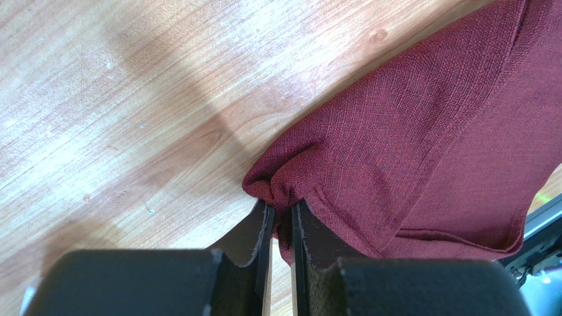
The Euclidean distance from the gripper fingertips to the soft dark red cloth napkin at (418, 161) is 8.7 cm.
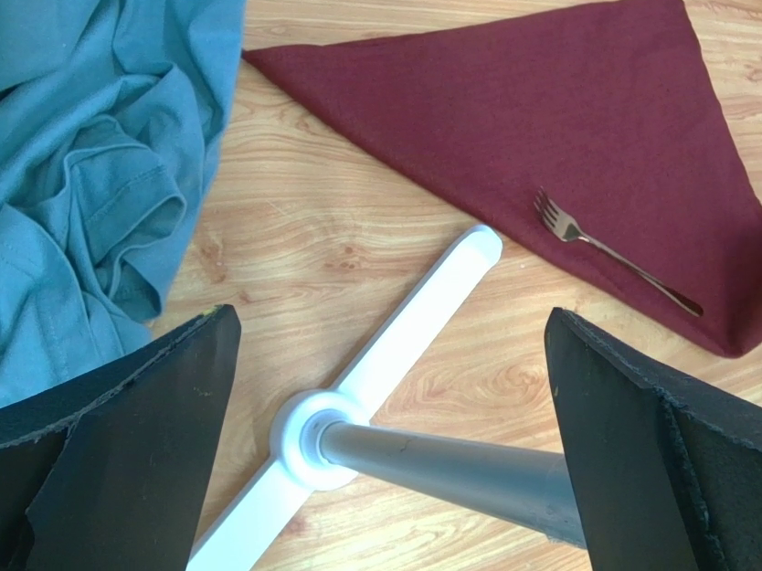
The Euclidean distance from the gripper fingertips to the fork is 37.0 cm.
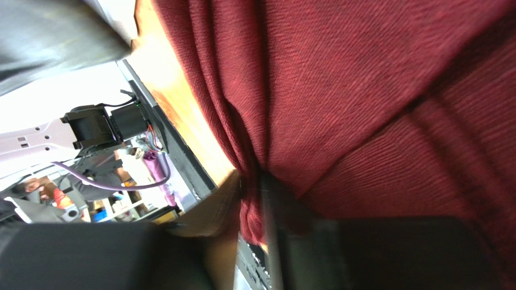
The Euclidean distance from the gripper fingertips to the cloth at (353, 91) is 8.6 cm.
